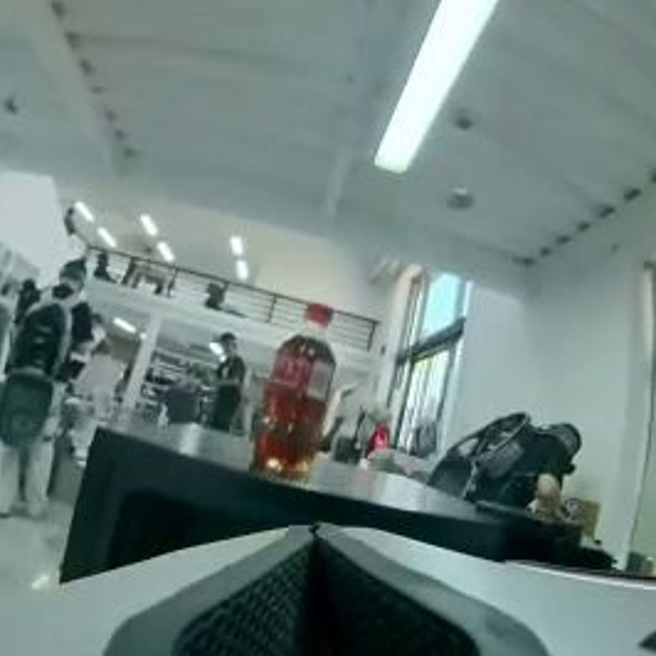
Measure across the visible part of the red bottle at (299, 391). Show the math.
True size: about 5.6 cm
Edges: (268, 384), (328, 398)
Size in the image = sqrt((328 - 268)^2 + (398 - 384)^2) = 62 px
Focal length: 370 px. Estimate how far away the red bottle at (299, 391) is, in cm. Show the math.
Depth = focal length * true size / size in the image = 370 * 5.6 / 62 = 33.4 cm
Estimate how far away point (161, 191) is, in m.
2.974
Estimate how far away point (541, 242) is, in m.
2.699
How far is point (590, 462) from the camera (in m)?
1.915
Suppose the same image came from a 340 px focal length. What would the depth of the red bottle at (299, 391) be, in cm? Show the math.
Depth = focal length * true size / size in the image = 340 * 5.6 / 62 = 30.7 cm
